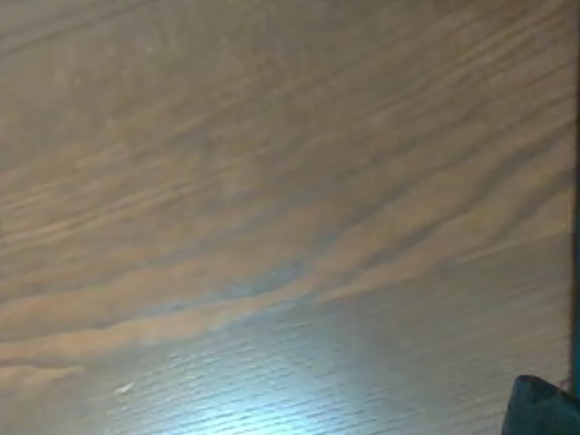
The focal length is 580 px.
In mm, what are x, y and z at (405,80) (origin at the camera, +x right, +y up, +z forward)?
(59, 71, 307)

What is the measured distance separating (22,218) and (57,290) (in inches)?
1.93

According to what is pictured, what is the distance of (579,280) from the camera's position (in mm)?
299

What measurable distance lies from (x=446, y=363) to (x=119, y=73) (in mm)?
238

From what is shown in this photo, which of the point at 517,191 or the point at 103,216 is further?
the point at 103,216

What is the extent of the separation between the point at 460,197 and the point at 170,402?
193 millimetres

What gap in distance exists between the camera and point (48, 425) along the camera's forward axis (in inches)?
12.88

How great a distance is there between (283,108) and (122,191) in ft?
0.337

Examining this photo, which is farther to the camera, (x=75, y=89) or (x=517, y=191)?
(x=75, y=89)

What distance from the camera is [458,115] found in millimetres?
305

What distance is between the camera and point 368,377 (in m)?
0.309

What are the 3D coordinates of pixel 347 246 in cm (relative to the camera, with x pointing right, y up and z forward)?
(2.9, -1.5, 31.0)

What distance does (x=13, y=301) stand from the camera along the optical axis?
329 mm

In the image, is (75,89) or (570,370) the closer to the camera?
(570,370)

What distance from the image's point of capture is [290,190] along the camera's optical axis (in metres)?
0.313

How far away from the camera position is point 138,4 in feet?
1.051

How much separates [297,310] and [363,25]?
0.508 ft

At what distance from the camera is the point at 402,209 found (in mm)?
307

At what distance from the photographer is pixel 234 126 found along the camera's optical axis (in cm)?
31.6

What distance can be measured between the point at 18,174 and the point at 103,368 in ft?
0.417

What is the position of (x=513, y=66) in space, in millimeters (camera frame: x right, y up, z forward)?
(110, 76, 302)
